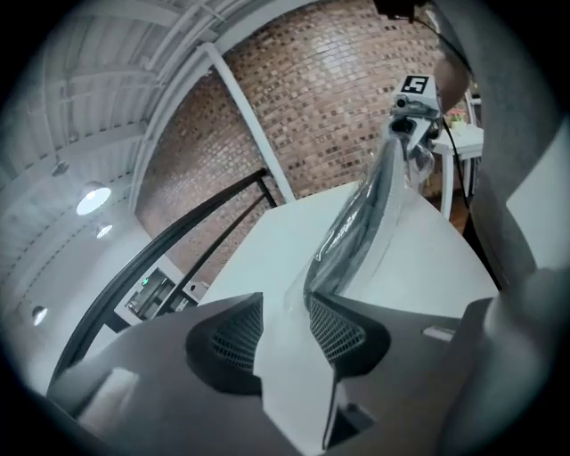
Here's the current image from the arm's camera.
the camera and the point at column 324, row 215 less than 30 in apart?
yep

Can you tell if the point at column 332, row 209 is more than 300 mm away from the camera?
yep

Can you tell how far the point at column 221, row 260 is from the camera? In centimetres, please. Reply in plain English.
The point at column 221, row 260 sits 285.9 cm from the camera.

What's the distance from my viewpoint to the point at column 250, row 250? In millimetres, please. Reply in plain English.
From where the picture was taken, the point at column 250, row 250 is about 443 mm away.

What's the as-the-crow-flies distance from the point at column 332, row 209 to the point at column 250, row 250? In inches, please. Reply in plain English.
distance from the point at column 332, row 209 to the point at column 250, row 250 is roughly 11.9 in

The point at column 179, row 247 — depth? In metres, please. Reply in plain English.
The point at column 179, row 247 appears at a camera distance of 3.331 m.

